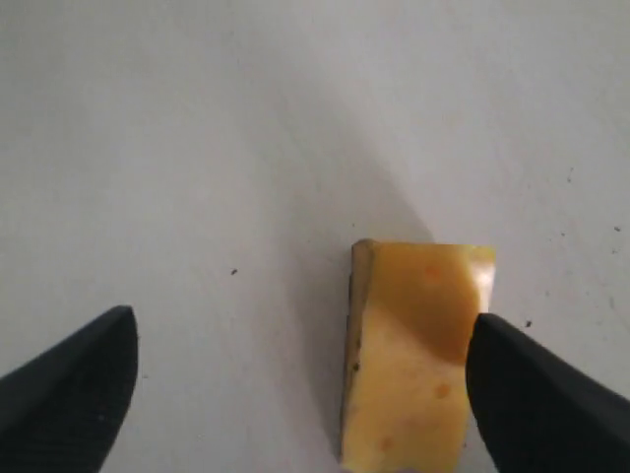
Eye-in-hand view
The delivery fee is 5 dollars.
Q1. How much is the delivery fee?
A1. 5 dollars

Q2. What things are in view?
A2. A rectangular block, a pale surface, dark gripper fingers

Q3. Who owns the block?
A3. I can't tell from the photo who owns the block.

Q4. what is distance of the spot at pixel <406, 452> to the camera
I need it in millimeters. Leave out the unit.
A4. 130

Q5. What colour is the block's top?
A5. The block's top is yellow-orange.

